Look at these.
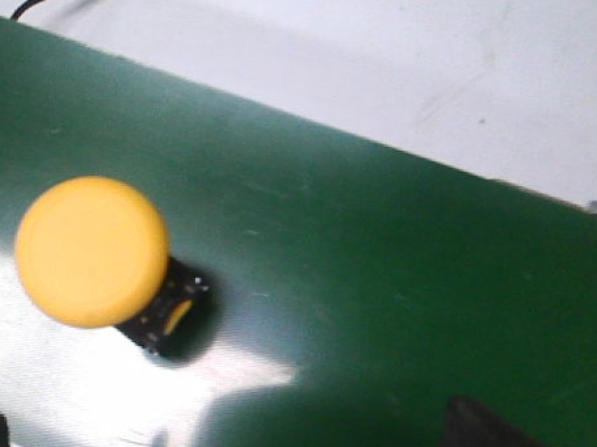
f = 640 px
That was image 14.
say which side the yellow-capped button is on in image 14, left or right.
left

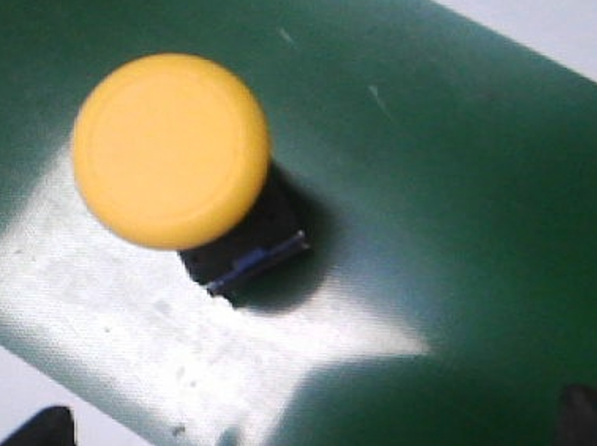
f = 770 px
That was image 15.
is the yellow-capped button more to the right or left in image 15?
left

